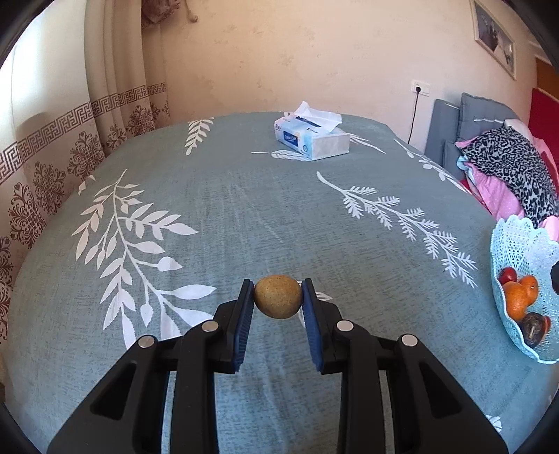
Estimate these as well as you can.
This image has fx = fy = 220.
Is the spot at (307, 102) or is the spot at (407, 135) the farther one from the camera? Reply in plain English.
That would be the spot at (407, 135).

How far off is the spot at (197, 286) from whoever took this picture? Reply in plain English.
Its depth is about 18.1cm.

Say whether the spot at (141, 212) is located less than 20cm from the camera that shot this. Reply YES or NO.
NO

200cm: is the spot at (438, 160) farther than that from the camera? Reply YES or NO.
NO

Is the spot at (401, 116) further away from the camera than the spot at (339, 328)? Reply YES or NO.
YES

